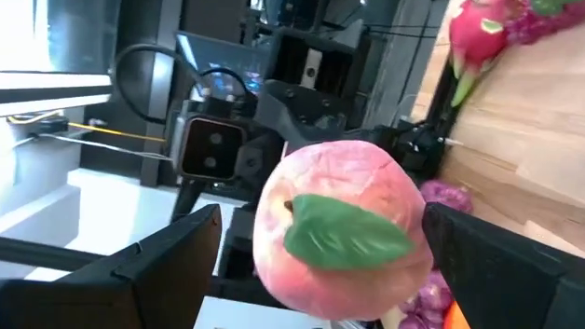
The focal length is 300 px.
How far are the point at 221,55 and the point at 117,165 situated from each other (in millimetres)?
3252

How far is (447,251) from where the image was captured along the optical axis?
0.090 metres

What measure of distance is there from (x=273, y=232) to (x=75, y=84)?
242.8 centimetres

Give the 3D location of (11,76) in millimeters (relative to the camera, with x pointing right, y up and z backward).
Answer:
(-1383, 431, -1496)

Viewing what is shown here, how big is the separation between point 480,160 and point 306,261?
1.521ft

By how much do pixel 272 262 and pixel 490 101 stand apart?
1.646 ft

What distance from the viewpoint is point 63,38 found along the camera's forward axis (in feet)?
8.637

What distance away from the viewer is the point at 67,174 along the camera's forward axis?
3.412m

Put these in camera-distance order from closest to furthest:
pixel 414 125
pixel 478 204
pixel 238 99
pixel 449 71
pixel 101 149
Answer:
1. pixel 238 99
2. pixel 478 204
3. pixel 449 71
4. pixel 414 125
5. pixel 101 149

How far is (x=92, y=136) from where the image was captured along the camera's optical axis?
3473 mm

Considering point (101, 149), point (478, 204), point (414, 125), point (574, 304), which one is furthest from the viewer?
point (101, 149)

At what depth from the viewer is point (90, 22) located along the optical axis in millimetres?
2783

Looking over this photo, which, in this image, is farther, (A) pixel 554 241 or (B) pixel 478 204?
(B) pixel 478 204

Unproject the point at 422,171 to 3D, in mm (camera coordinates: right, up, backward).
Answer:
(252, -13, -576)

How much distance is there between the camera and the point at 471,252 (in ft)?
0.260

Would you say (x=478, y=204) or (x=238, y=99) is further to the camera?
(x=478, y=204)

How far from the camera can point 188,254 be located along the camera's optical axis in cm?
8.0

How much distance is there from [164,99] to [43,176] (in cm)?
139.3

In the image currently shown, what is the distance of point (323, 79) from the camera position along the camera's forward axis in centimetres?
22.6

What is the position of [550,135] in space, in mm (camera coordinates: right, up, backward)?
(315, 35, -355)

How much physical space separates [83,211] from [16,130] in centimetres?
112.0

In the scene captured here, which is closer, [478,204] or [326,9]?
[478,204]

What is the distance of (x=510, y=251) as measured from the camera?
0.219 ft
